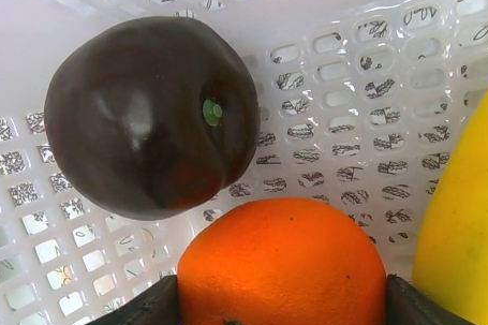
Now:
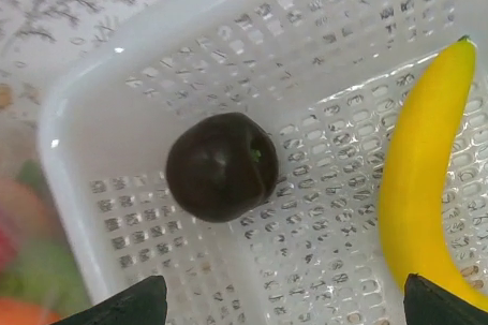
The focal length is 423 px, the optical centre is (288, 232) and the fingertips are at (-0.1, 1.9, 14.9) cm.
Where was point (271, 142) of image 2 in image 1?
[250, 80]
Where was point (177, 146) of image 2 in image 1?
[65, 76]
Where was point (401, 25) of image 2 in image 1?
out of view
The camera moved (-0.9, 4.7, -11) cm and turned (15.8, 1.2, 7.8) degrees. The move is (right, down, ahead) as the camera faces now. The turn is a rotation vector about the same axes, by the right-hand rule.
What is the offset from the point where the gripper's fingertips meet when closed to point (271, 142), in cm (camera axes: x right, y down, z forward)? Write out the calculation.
Same point in image 1: (250, 80)
Lens distortion: small
Corrected for the turn = (250, 80) rotated by (-15.8, -1.2, -7.8) degrees = (232, 209)
Disparity in y = 209 − 142 = 67 px
Pixels from centre = 209 − 232 = -23 px
Depth = (focal length × move down − pixels from centre × move ahead) ÷ disparity = (423 × 4.7 − (-23) × (-11)) ÷ 67 = (1988.1 − 253) ÷ 67 = 1735.1 ÷ 67 = 25.9 cm
Right of the camera = (x − centre x) × depth ÷ focal length = (271 − 288) × 25.9 ÷ 423 = -1.0 cm
Down from the camera = (y − centre y) × depth ÷ focal length = (142 − 232) × 25.9 ÷ 423 = -5.5 cm
From the fingertips = (right, down, depth) − fingertips = (-1.0, -5.5, 25.9) − (-0.1, 1.9, 14.9) = (-0.9, -7.4, 11.0) cm
Between the fingers? no
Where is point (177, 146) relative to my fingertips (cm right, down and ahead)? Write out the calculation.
Same point in image 1: (65, 76)
Lens distortion: small
Corrected for the turn = (65, 76) rotated by (-15.8, -1.2, -7.8) degrees = (54, 228)
Disparity in x = 54 − 177 = -123 px
Pixels from centre = 54 − 288 = -234 px
Depth = (focal length × move right − pixels from centre × move ahead) ÷ disparity = (423 × (-0.9) − (-234) × (-11)) ÷ (-123) = (-380.7 − 2574) ÷ (-123) = -2954.7 ÷ (-123) = 24.0 cm
Right of the camera = (x − centre x) × depth ÷ focal length = (177 − 288) × 24.0 ÷ 423 = -6.3 cm
Down from the camera = (y − centre y) × depth ÷ focal length = (146 − 232) × 24.0 ÷ 423 = -4.9 cm
From the fingertips = (right, down, depth) − fingertips = (-6.3, -4.9, 24.0) − (-0.1, 1.9, 14.9) = (-6.2, -6.8, 9.1) cm
Between the fingers? no
